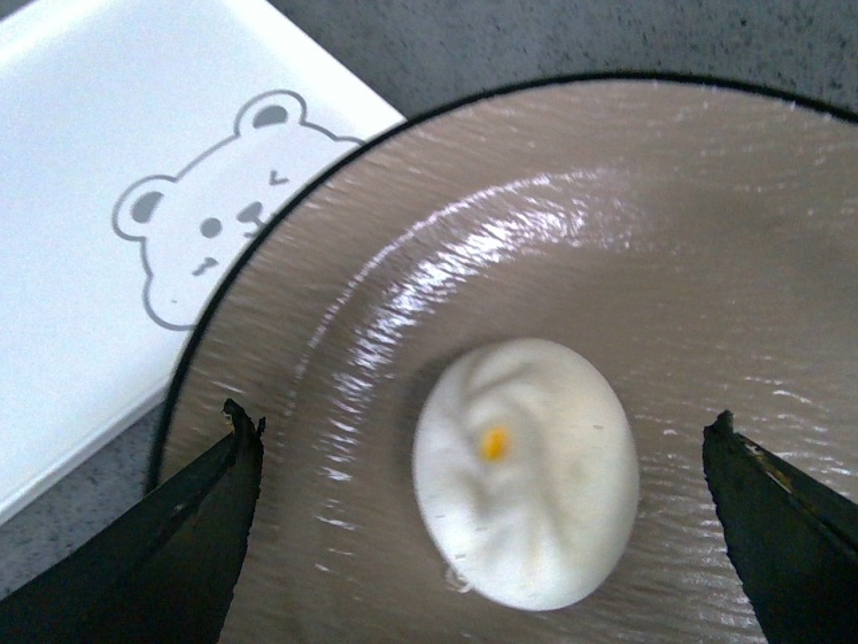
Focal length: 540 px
Along where the gripper points, the separation between its tips and the plate at pixel (x=660, y=227) is 7.2 centimetres.
The off-center distance of the plate at pixel (x=660, y=227) from the gripper centerline is 5.9 centimetres to the right.
